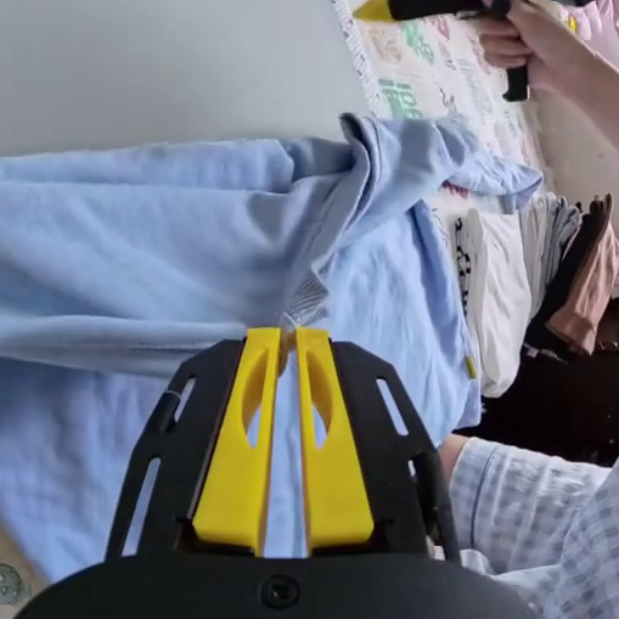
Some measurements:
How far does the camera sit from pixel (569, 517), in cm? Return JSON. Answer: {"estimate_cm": 30.1}
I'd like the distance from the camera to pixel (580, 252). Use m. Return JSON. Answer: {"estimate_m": 0.761}
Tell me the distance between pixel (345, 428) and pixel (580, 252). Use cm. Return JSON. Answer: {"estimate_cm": 101.5}
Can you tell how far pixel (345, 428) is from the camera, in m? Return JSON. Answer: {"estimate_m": 0.083}
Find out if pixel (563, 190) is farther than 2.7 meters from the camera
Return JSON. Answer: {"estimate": false}
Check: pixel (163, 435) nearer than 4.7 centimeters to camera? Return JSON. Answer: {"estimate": false}
